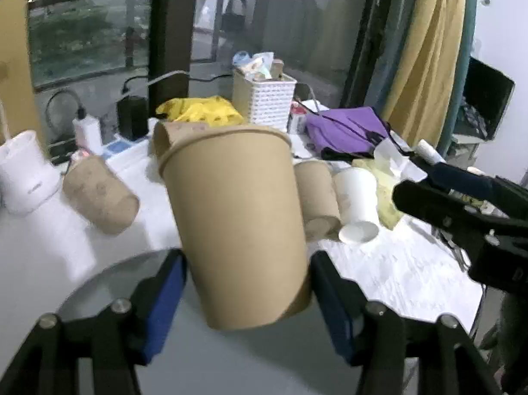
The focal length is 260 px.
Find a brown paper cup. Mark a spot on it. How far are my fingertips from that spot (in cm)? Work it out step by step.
Where the fingertips would meet: pixel (246, 260), depth: about 13.1 cm
Brown paper cup: pixel (235, 222), depth: about 9.8 cm
Forward = object depth - fingertip depth = 9.8 - 13.1 = -3.3 cm
Right of the fingertips: about -0.4 cm
Down from the fingertips: about -2.3 cm
Distance = sqrt(forward^2 + right^2 + down^2) = sqrt((-3.3)^2 + (-0.4)^2 + (-2.3)^2) = 4.0 cm
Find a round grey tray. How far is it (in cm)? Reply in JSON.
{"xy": [205, 385], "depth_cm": 17.4}
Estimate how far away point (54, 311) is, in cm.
19.3
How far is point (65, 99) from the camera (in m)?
0.419
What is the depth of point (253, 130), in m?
0.105
